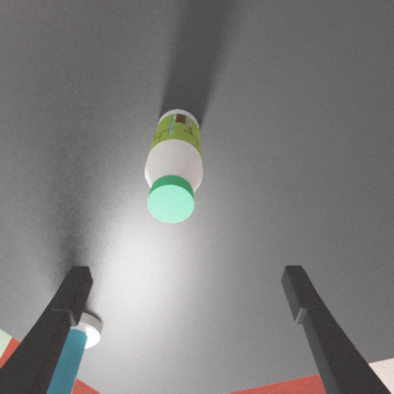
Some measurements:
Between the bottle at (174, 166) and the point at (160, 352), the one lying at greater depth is the point at (160, 352).
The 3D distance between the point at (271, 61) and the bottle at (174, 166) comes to 157 mm.
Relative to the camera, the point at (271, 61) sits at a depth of 253 mm.
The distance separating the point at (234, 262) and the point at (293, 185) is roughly 150 mm.
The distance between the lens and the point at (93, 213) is 349 mm.
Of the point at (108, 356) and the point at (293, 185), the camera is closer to the point at (293, 185).
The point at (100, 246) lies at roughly 381 mm from the camera.
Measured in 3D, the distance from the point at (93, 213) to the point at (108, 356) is 373 mm.
